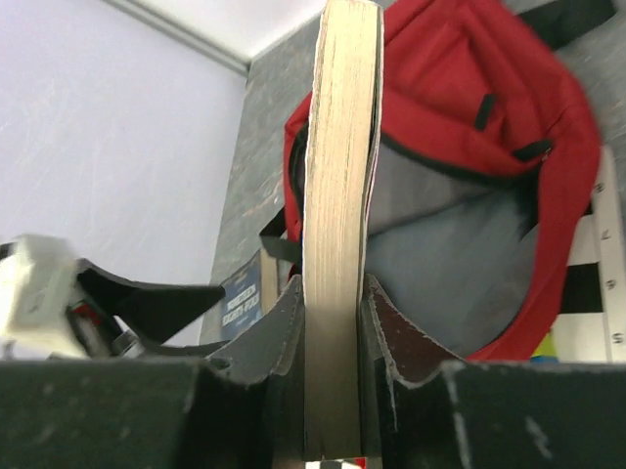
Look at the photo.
Input: Where along the depth axis is the bag @ (475, 79), counting from the camera?
Output: 37.8 cm
Input: Does the spot at pixel (255, 72) fall at a range of less than 50 cm from the camera? (yes/no)
Output: no
Input: Let me check the distance from the spot at pixel (281, 227) to the spot at pixel (285, 37).
Output: 41.5 cm
Input: What's nearer the camera in this picture, the spot at pixel (227, 163) or the spot at pixel (591, 270)?
Output: the spot at pixel (591, 270)
Input: At what distance from the camera does the spot at pixel (285, 37) appear?
Output: 79.3 cm
Input: At what distance from the camera does the spot at pixel (222, 246) appear?
Output: 78.6 cm
